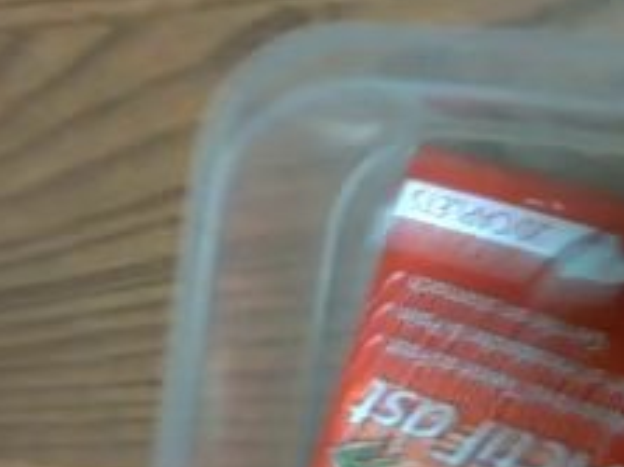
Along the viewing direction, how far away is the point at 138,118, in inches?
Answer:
9.7
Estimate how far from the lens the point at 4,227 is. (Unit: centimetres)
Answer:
26.6
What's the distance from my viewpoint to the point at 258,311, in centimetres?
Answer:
23.1
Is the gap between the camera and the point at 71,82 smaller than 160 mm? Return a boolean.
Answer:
False
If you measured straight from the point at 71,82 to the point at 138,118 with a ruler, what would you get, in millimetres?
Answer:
24
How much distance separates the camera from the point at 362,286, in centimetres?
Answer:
21.8
